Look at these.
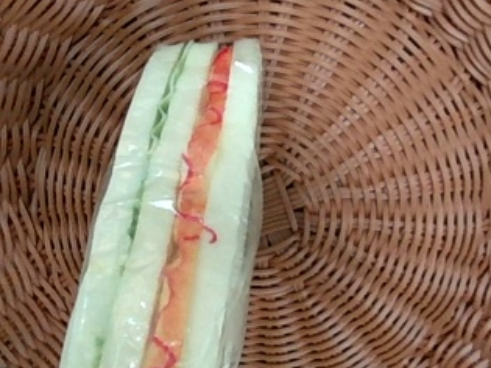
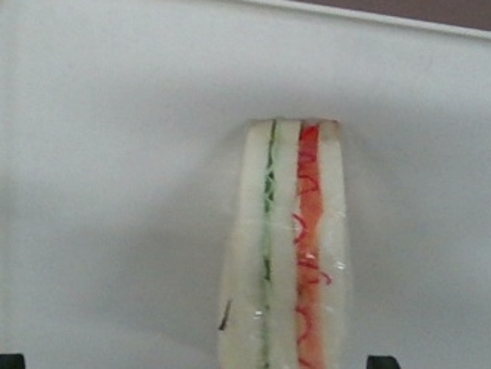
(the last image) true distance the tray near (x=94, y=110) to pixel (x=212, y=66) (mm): 68
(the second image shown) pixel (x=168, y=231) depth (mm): 327
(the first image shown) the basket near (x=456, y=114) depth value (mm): 261
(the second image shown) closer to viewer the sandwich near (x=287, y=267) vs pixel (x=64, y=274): sandwich near (x=287, y=267)
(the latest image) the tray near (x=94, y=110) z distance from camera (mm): 304
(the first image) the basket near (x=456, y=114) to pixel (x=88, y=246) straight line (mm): 163
